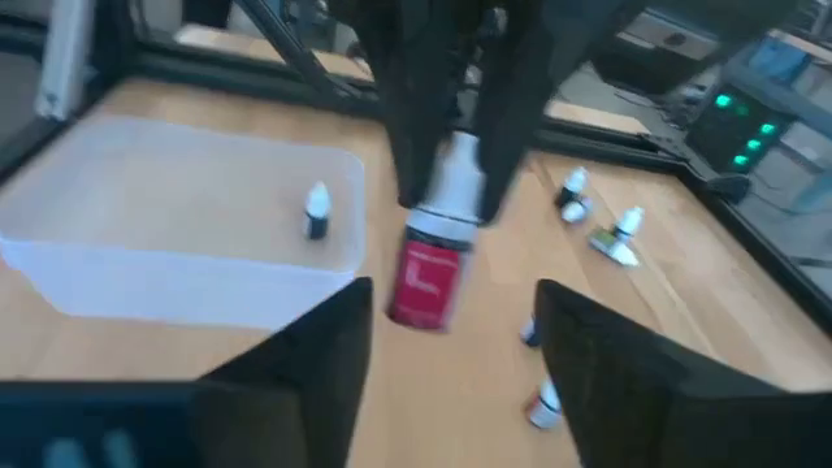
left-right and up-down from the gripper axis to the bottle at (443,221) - Left: 0.4 cm, then up: 2.2 cm.
